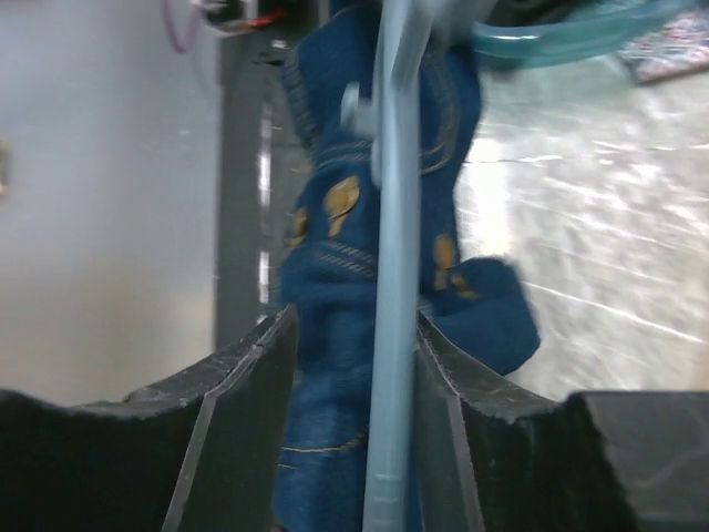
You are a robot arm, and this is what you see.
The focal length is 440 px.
depth from camera for the point at x=94, y=231
48cm.
Between the point at x=305, y=298 and the point at x=523, y=207, what's closest to the camera?
The point at x=305, y=298.
Quick one: depth of the point at x=182, y=60?
52cm.
what depth is the point at x=657, y=264 at
39cm.
Tell me the distance from the viewpoint to the point at x=434, y=149.
21cm.
Give the depth of the point at x=687, y=157 relative to the camera.
41cm.
